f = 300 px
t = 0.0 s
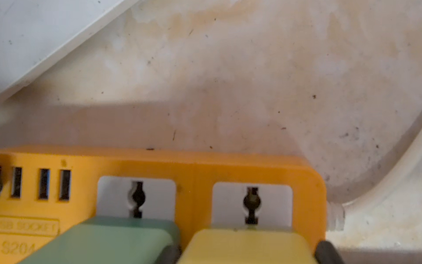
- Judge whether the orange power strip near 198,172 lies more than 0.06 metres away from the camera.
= Yes
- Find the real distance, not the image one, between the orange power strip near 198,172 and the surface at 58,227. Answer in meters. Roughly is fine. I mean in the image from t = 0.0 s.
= 0.07
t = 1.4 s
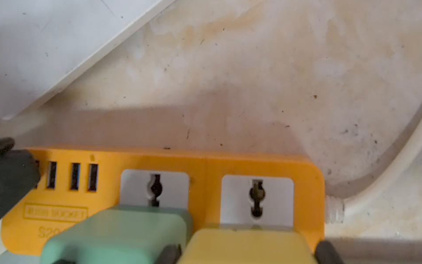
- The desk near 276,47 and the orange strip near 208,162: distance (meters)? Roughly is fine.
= 0.08
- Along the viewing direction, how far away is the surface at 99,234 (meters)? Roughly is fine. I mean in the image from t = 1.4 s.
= 0.11
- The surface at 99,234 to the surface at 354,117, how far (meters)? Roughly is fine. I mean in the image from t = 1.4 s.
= 0.14
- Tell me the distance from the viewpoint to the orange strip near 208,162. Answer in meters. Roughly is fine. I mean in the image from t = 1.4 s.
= 0.15
